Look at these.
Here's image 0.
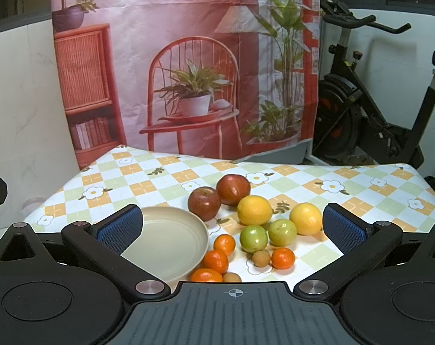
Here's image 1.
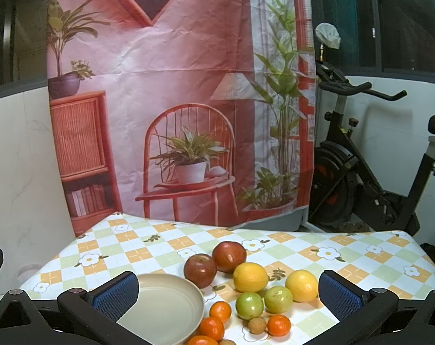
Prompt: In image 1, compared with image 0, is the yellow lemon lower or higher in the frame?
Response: lower

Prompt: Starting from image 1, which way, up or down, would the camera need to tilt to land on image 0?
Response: down

